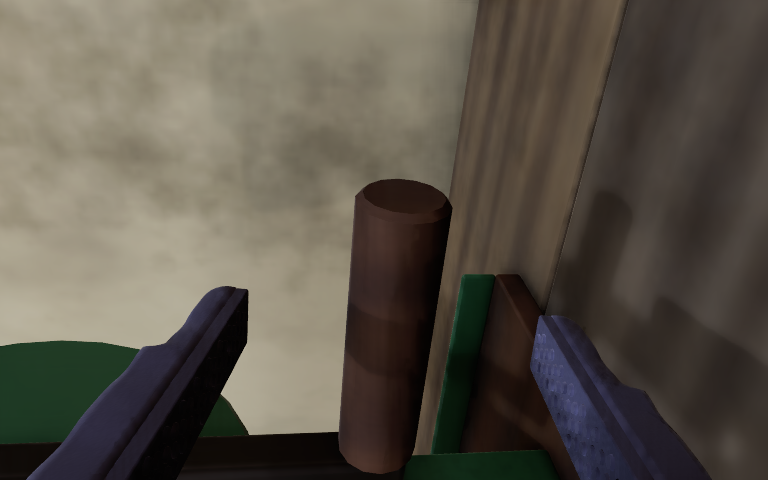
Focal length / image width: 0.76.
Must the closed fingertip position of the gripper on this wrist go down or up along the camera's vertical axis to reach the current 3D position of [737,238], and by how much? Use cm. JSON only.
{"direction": "up", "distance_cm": 2.6}

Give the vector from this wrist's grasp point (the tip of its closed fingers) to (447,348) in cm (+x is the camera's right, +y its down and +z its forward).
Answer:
(5.1, 6.6, 32.7)

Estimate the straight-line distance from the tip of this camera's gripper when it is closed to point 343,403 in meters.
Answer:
0.04

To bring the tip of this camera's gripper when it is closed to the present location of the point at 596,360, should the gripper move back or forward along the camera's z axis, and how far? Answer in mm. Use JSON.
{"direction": "back", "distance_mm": 26}

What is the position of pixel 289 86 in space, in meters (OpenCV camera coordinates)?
(-0.075, -0.123, 0.468)

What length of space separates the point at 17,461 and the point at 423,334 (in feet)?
0.45

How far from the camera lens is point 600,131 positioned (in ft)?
0.83

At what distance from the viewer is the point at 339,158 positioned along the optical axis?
0.50m

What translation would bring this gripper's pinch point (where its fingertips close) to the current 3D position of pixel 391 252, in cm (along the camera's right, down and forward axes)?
(0.0, -2.2, -1.2)

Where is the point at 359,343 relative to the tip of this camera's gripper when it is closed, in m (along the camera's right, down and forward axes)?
(-0.009, 0.005, 0.006)

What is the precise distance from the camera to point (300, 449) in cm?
20.2

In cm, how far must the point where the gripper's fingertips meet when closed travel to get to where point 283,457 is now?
6.9

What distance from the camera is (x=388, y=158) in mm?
508

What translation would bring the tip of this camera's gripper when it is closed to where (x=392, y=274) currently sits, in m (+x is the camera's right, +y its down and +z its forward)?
(0.000, -0.016, -0.009)

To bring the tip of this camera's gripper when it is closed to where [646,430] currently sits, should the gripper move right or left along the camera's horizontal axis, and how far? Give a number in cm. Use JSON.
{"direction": "right", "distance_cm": 4.8}

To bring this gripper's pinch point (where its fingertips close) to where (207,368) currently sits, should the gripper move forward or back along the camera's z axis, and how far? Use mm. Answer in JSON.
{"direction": "back", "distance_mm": 40}

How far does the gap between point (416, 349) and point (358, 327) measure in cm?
1.8

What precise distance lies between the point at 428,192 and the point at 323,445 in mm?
100

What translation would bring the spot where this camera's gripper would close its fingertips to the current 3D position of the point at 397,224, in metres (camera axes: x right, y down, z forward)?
(0.001, -0.029, -0.016)

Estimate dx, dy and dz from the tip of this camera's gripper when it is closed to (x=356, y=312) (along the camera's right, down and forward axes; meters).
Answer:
(-0.010, -0.004, 0.003)
